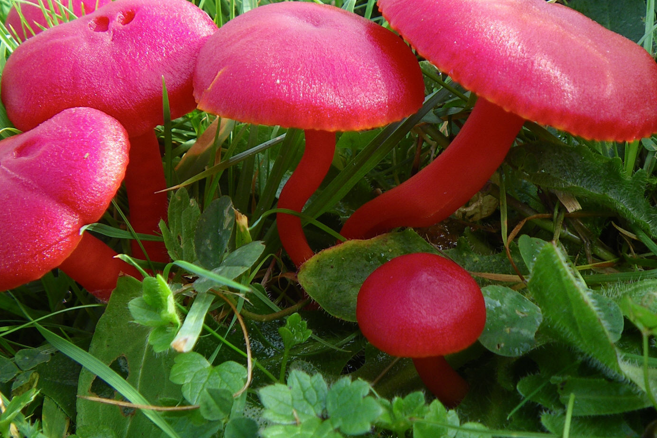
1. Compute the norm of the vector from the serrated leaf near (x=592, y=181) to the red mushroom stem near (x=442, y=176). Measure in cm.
2.6 cm
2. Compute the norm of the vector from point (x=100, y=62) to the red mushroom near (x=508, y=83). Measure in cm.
6.0 cm
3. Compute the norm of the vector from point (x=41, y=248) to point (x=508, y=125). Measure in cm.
7.1 cm
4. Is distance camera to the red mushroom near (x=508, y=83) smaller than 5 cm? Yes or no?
No
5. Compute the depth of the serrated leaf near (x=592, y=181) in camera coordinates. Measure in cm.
12.0 cm
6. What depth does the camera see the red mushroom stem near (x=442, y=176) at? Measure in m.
0.117 m
